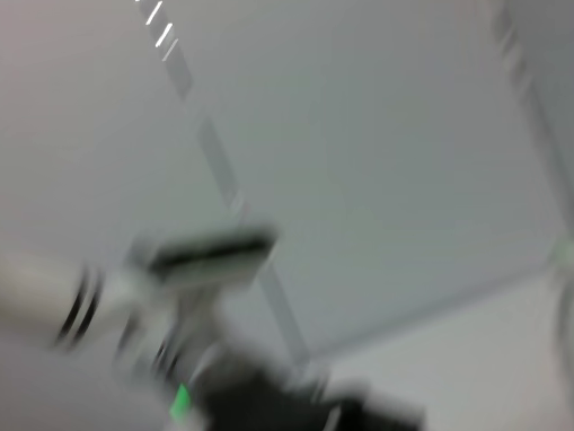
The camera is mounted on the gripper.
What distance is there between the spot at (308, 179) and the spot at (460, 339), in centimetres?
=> 26.5 cm
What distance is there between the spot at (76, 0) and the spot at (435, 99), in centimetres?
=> 43.7 cm
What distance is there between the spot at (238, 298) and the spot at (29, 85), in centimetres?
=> 34.5 cm
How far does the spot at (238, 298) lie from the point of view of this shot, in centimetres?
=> 85.4 cm
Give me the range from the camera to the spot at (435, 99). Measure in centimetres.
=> 84.1 cm
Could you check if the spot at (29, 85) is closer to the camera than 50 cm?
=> no
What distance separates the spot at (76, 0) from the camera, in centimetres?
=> 78.3 cm
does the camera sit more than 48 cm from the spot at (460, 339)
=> yes
